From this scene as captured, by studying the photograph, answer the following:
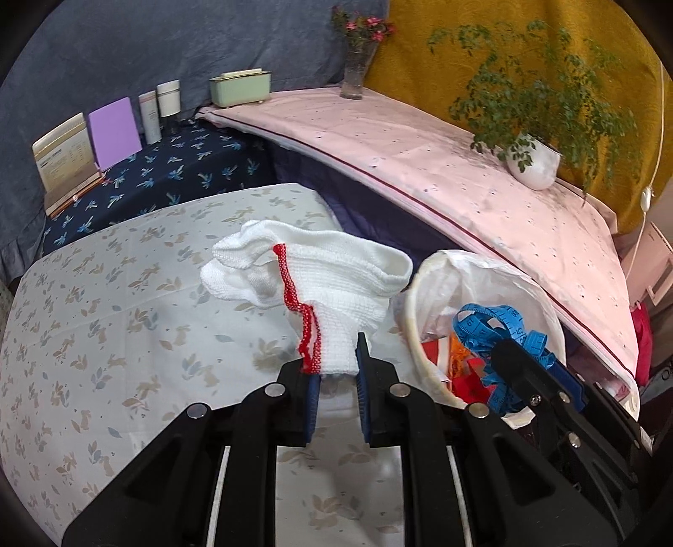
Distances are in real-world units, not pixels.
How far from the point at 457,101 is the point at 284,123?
1.540 feet

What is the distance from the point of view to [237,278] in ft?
0.365

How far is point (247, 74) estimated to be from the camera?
0.606m

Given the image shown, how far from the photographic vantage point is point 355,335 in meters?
0.102

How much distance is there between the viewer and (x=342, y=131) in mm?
555

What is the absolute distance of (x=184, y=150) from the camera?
1.935ft

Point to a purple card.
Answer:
(115, 132)

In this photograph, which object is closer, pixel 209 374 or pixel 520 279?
pixel 209 374

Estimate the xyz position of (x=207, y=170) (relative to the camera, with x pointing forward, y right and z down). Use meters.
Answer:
(0.579, -0.341, -0.270)

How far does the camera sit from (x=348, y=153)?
0.443 m

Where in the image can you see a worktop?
(105, 315)

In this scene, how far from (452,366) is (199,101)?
1.084m

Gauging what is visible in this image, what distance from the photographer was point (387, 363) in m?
0.091

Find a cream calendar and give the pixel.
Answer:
[65, 157]

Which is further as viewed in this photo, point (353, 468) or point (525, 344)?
point (353, 468)

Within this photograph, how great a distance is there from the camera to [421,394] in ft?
0.239

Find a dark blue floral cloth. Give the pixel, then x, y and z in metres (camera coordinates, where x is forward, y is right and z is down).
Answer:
(176, 172), at (0.507, -0.390, -0.245)

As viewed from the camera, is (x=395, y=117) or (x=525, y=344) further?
(x=395, y=117)

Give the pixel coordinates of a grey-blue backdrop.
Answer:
(168,42)

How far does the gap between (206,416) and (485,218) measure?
0.432 metres

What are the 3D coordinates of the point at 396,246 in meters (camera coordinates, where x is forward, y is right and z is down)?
(0.670, 0.155, -0.071)

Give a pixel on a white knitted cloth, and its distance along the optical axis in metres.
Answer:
(319, 277), 0.104 metres

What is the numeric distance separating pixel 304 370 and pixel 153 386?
0.206 meters
